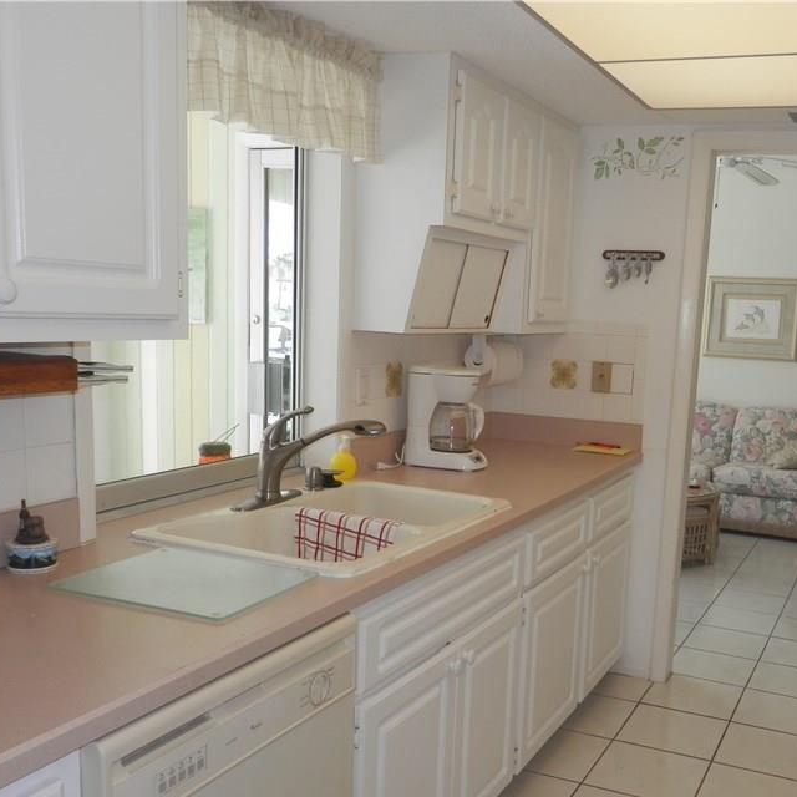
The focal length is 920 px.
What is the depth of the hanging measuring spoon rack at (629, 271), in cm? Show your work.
Edges: (605, 266), (665, 258)
True size: about 22.5 cm
Size in the image = sqrt((665 - 605)^2 + (266 - 258)^2) = 61 px
Distance from the camera = focal length * true size / size in the image = 920 * 22.5 / 61 = 339.3 cm
